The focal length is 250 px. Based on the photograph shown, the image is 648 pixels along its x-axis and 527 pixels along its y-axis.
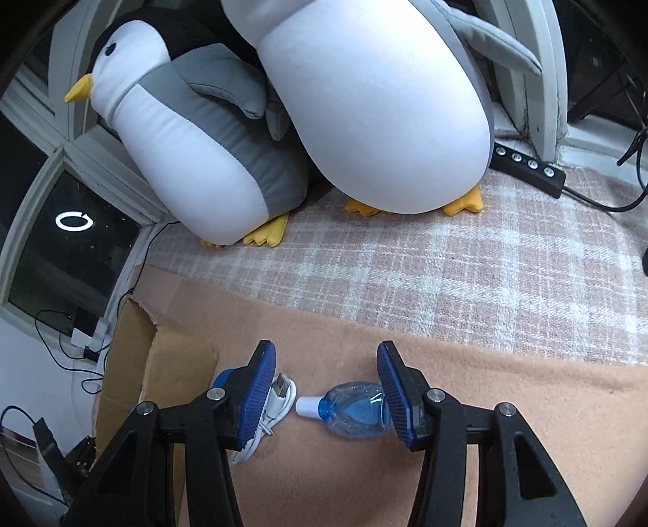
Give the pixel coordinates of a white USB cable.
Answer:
(276, 405)

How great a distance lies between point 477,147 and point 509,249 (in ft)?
0.207

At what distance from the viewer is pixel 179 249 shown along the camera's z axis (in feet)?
1.198

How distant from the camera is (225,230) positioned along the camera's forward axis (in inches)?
8.65

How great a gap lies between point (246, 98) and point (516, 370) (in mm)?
224

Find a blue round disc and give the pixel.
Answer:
(223,379)

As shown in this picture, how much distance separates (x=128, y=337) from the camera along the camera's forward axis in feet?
0.806

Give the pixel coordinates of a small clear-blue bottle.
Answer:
(352, 410)

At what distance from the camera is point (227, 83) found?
0.122 meters

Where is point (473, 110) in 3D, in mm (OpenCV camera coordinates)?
(73, -84, 85)

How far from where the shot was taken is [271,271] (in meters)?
0.215

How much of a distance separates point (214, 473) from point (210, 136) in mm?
200

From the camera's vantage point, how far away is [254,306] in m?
0.204

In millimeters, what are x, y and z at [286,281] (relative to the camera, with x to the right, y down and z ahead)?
(-31, 0, 201)

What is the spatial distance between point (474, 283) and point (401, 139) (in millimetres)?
88

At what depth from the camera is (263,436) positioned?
147mm

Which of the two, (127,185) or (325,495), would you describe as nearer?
(325,495)

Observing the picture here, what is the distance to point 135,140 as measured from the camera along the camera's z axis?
0.141m

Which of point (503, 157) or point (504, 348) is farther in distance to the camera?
point (503, 157)

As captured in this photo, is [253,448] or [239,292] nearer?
[253,448]

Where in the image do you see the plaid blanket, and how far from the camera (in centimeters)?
(446, 264), 13.9 centimeters

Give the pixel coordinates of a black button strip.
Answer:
[527,166]
